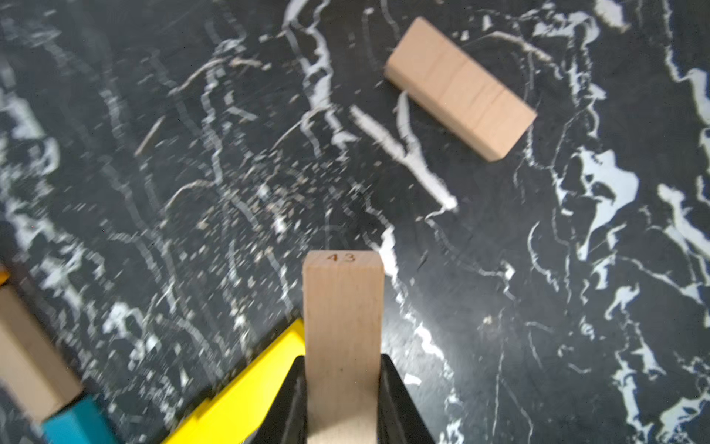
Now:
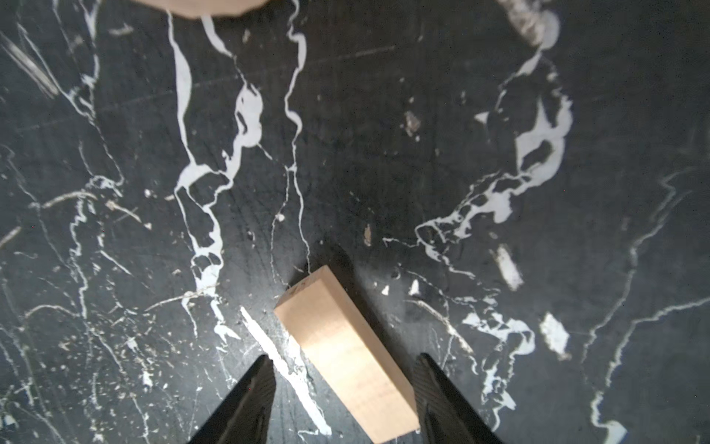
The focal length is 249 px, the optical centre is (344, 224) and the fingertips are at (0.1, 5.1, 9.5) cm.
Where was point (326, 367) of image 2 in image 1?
[443, 93]
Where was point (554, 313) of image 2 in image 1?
out of view
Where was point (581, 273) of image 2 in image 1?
out of view
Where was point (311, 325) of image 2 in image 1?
[424, 54]
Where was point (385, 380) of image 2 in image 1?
[493, 83]
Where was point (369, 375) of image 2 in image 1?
[480, 82]
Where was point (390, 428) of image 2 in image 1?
[511, 132]
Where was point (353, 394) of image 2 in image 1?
[470, 111]
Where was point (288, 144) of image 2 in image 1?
out of view
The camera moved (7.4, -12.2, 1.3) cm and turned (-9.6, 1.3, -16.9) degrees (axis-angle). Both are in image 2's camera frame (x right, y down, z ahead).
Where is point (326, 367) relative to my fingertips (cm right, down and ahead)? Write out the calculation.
Match in image 1: (443, 93)
Lens distortion: small
Without the rotation = (443, 93) rotated by (9.6, -1.3, 16.9) degrees = (489, 75)
Parallax in y = 75 - 367 = -292 px
Pixels from centre = 75 - 224 = -149 px
Depth = (focal length × move down - pixels from centre × move ahead) / parallax = (249 × (-12.2) - (-149) × 1.3) / (-292) = (-3037.8 - (-193.7)) / (-292) = -2844.1 / (-292) = 9.7 cm
Right of the camera ≈ -0.7 cm
Down from the camera ≈ 5.2 cm
From the fingertips = (right, down, depth) - fingertips = (-0.7, 5.2, 9.7) - (0.1, 5.1, 9.5) = (-0.8, 0.1, 0.2) cm
Between the fingers? yes
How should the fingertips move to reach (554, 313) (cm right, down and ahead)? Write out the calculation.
Match in image 1: out of view, so can't triangulate
Estimated depth ≈ 10.1 cm
Right of the camera ≈ 8.6 cm
Down from the camera ≈ 3.4 cm
From the fingertips = (right, down, depth) - fingertips = (8.6, 3.4, 10.1) - (0.1, 5.1, 9.5) = (8.5, -1.7, 0.6) cm
Between the fingers? no
